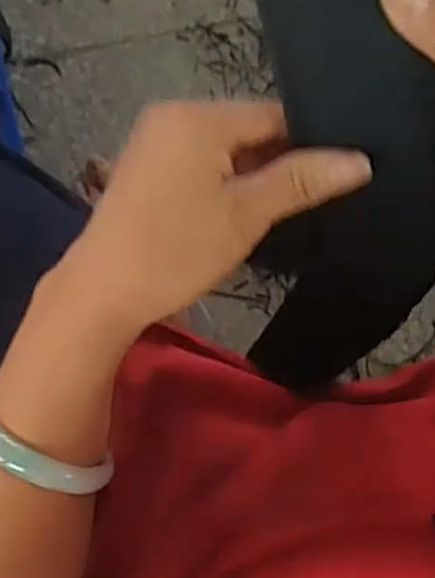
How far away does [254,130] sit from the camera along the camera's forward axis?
314 millimetres

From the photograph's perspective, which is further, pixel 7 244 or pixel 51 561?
pixel 7 244

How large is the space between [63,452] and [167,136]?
139 millimetres

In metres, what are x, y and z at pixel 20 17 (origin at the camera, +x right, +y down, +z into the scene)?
(-0.221, -0.306, 0.875)

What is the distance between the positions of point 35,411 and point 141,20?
67.3cm

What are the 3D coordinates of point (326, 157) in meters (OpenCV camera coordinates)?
(0.045, -0.053, 0.299)

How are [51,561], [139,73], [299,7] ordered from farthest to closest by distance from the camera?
1. [139,73]
2. [51,561]
3. [299,7]

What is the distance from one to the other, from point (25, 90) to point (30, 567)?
659mm

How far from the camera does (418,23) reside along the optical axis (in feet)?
0.83

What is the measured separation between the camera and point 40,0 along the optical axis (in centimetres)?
87.7

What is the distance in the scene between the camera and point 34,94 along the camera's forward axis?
86.8cm

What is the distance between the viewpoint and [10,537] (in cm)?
32.0

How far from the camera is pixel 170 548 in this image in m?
0.35

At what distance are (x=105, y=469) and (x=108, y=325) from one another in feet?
0.26

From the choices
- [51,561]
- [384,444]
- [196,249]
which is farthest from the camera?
[384,444]

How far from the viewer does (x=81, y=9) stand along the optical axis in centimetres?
87.6

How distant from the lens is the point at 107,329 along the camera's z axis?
29.3 centimetres

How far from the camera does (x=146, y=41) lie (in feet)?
2.84

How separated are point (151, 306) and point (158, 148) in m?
0.06

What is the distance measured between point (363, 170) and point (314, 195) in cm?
2.3

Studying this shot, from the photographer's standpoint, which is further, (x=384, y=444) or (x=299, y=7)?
(x=384, y=444)

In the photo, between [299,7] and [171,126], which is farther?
[171,126]

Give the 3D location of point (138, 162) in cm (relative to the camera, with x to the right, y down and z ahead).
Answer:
(-3.1, -5.1, 30.3)
